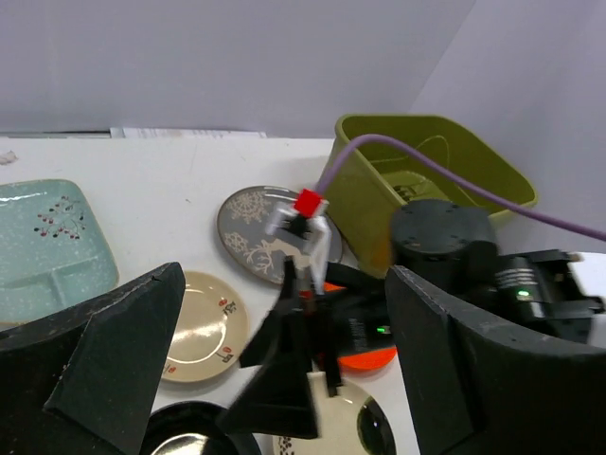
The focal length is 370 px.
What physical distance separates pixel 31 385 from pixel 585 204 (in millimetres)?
876

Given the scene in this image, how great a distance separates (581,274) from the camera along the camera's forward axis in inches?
10.68

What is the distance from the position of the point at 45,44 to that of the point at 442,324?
67.4 centimetres

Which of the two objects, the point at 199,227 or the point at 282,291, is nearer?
the point at 282,291

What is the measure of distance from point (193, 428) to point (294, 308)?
23.2 cm

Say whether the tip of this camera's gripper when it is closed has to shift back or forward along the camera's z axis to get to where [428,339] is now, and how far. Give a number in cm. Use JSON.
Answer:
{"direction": "back", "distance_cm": 4.8}

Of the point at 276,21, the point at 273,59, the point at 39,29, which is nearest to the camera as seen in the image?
the point at 39,29

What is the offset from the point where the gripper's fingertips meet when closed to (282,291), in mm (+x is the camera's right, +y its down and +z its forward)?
(-8, 43, 219)

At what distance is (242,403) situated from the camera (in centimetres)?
27.2

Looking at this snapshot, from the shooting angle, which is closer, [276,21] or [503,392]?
[503,392]

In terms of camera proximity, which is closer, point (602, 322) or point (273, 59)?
point (602, 322)

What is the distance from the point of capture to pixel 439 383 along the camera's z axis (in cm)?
9.4

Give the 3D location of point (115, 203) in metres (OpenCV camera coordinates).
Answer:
(-0.273, -0.042, 0.559)

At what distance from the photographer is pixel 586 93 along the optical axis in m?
0.678

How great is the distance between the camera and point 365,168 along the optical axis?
21.85 inches

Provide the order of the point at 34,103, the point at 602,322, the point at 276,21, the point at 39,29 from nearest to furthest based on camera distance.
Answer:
the point at 602,322 < the point at 39,29 < the point at 34,103 < the point at 276,21

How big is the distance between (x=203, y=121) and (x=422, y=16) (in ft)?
1.721

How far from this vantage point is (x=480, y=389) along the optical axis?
0.073m

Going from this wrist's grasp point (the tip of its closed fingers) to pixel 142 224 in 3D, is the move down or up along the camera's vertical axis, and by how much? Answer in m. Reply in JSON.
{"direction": "up", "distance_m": 0.027}

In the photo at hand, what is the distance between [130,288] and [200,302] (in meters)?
0.395

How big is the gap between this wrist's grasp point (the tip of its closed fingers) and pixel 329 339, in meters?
0.150

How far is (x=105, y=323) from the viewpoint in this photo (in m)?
0.092

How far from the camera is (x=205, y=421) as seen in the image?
0.391 m

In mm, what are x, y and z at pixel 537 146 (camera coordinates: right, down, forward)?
(497, -174, 756)

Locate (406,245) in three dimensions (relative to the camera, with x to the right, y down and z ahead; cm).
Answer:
(7.2, 0.9, 24.2)

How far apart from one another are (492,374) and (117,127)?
75.7 cm

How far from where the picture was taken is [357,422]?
0.455 metres
